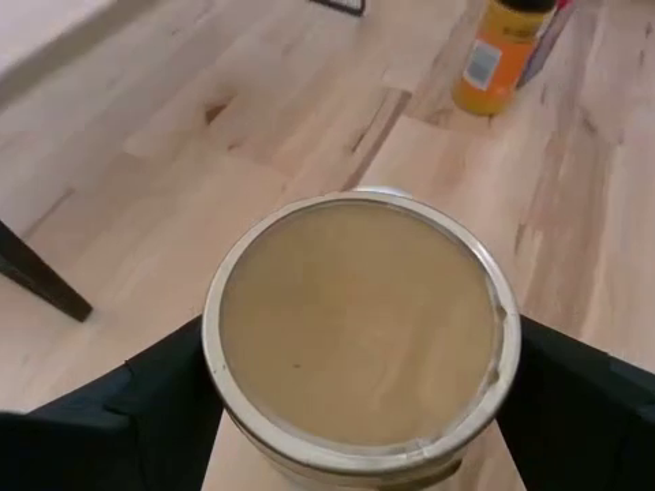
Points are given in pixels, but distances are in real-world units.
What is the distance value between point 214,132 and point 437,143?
0.179 metres

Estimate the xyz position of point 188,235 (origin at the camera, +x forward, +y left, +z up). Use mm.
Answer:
(294, 94, 7)

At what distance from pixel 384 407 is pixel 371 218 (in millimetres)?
39

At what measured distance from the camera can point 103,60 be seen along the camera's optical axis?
15.18 inches

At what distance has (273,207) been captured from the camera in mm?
313

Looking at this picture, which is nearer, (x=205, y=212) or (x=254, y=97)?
(x=205, y=212)

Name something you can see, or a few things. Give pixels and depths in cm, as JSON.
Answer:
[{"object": "tan jar", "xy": [360, 325], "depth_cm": 8.7}]

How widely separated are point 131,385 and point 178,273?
22.4 centimetres

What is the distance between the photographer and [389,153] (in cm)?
35.3

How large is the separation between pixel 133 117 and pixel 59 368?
20.5 centimetres

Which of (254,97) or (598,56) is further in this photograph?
(598,56)

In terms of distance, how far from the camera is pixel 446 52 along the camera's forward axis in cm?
43.5

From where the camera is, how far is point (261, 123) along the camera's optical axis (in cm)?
35.8

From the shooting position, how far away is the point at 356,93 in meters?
0.389

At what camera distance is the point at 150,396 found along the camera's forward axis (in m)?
0.061

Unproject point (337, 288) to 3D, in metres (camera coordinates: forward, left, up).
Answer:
(0.091, -0.002, -0.009)

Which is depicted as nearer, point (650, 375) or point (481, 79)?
point (650, 375)

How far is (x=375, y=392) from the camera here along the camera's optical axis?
0.256 ft
